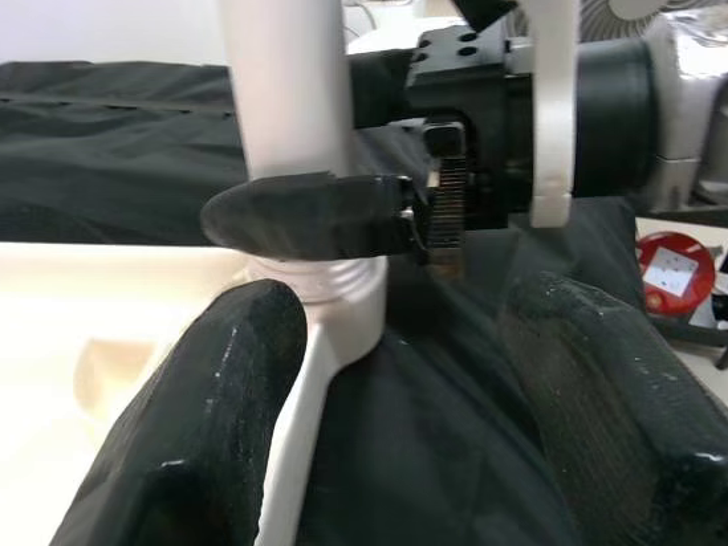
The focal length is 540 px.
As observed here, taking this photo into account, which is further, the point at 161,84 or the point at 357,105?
the point at 161,84

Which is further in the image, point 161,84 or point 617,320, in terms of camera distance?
point 161,84

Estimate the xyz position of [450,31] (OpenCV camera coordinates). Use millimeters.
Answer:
(28, -77, 172)

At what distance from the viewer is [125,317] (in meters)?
0.22

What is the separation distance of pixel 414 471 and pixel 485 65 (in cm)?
12.6

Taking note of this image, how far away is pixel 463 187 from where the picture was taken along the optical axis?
0.16m

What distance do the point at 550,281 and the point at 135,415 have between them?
0.07 meters

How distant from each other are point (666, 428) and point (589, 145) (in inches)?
4.52

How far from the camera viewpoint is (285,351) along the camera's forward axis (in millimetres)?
89

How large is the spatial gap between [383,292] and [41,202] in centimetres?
22.1

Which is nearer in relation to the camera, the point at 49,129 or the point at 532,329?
the point at 532,329

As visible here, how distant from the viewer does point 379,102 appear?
0.19 metres

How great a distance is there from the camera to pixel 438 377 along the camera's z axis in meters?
0.21

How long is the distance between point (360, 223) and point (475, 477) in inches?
3.52

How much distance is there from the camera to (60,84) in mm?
481

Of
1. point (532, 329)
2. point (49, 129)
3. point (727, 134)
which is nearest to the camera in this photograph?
point (532, 329)

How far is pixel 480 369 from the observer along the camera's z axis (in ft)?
0.68

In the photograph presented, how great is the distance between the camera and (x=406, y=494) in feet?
0.56

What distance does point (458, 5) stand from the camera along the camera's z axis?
0.14 meters

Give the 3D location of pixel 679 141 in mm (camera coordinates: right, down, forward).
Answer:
(86, -36, 148)

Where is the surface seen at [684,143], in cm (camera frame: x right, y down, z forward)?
(8.8, -3.5, 14.8)

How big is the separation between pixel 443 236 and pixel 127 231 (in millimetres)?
211

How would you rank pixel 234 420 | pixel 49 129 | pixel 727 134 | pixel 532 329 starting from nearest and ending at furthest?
pixel 234 420
pixel 532 329
pixel 727 134
pixel 49 129
